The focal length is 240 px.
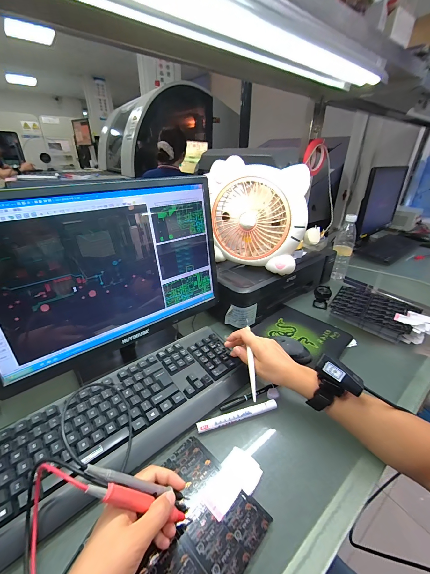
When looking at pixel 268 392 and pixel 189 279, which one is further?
pixel 189 279

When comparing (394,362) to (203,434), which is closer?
(203,434)

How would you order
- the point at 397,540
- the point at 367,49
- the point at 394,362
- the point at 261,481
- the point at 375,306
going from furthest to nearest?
the point at 397,540 > the point at 375,306 > the point at 394,362 > the point at 367,49 > the point at 261,481

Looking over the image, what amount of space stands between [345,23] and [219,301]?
541 mm

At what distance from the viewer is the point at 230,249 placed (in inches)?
25.45

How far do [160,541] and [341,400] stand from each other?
11.78 inches

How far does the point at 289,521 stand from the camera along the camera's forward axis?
0.309 m

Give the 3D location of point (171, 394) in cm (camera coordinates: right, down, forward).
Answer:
(-7.5, 18.6, 42.4)

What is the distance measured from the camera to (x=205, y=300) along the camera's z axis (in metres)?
0.597

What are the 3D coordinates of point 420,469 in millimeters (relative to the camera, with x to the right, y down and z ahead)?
(275, 243, 327)

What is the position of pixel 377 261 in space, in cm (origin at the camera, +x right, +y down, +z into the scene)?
(74.4, -11.8, 111.6)

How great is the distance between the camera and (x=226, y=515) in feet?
0.990

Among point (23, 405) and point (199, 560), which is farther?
point (23, 405)

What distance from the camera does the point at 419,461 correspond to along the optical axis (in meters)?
0.328

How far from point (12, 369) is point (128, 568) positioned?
1.019 ft

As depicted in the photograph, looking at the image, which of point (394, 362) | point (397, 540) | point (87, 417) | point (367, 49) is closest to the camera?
point (87, 417)

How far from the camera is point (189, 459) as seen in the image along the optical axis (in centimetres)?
35.5

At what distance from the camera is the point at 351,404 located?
0.380 m

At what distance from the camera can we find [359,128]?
1.567 metres

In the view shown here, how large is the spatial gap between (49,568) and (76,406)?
17.5 cm

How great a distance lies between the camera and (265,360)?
0.425 metres

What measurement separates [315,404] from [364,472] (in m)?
0.105

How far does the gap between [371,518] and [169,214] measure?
131.2 centimetres
